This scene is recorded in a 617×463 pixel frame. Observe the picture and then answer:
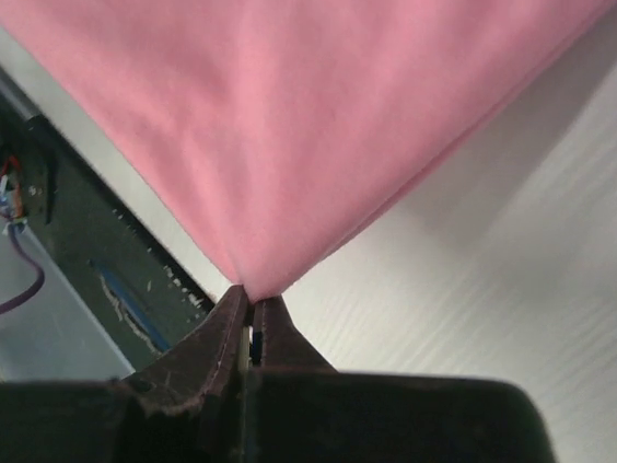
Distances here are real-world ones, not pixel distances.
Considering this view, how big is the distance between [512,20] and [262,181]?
0.076 meters

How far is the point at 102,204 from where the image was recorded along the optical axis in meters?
0.332

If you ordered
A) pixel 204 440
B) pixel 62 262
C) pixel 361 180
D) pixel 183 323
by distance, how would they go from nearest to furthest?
pixel 204 440 < pixel 361 180 < pixel 183 323 < pixel 62 262

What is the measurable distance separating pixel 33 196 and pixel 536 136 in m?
0.404

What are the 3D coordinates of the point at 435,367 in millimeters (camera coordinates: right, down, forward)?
(49, 53, 187)

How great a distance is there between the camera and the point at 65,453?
1.17 inches

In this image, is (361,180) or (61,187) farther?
(61,187)

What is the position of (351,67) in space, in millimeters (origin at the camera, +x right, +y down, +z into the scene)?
(12, -45, 133)

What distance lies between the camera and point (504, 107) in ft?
0.482

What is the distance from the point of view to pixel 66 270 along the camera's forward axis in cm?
40.7

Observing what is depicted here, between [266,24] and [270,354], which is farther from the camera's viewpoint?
[266,24]

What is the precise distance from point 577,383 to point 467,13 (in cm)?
11.8

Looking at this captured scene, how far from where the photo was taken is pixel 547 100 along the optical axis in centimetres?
13.9

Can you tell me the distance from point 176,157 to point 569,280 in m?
0.130

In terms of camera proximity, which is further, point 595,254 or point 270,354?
point 595,254

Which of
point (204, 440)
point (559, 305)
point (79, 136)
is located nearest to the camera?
point (204, 440)

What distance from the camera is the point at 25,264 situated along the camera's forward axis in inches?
19.09

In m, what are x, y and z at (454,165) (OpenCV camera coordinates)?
(0.048, -0.022, 0.162)

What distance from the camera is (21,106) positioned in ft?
1.251

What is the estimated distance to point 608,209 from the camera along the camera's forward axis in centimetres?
13.7

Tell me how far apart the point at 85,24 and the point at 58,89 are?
20.3cm

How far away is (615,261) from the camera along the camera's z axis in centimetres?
14.0

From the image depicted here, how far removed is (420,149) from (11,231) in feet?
1.589
